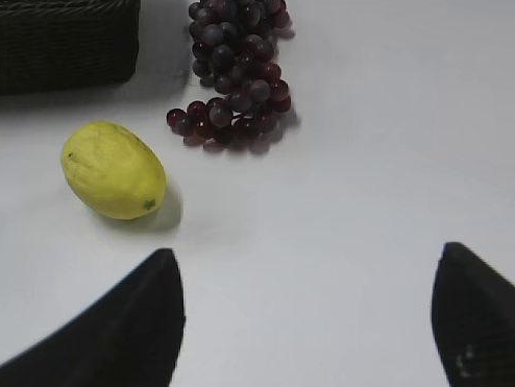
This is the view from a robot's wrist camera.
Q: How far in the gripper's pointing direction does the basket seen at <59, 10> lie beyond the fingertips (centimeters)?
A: ~31 centimeters
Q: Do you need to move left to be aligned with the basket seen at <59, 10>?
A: yep
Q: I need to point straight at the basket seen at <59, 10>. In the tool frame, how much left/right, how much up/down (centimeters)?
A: 18 centimeters left and 3 centimeters up
